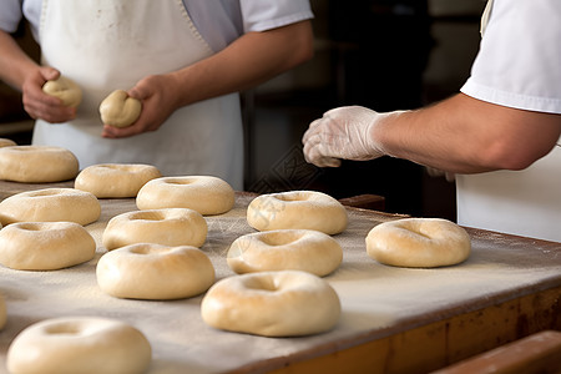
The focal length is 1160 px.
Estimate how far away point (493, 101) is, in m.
1.180
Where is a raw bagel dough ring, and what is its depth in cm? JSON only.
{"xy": [272, 304], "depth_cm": 101.8}
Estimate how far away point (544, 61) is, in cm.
115.3
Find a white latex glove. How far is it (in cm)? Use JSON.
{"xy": [342, 136], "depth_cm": 143.7}
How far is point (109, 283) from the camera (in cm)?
111.0
